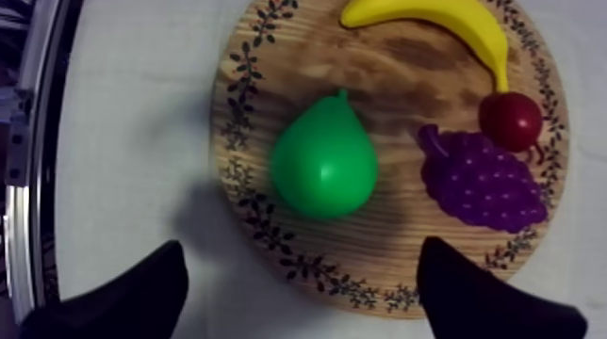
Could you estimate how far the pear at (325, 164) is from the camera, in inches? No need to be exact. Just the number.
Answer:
8
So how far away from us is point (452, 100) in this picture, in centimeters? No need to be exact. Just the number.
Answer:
26
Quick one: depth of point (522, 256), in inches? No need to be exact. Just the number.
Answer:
10
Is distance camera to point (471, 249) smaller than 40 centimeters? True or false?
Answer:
True
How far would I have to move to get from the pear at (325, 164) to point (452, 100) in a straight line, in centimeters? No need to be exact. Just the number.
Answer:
13
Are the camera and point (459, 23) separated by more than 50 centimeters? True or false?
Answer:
False
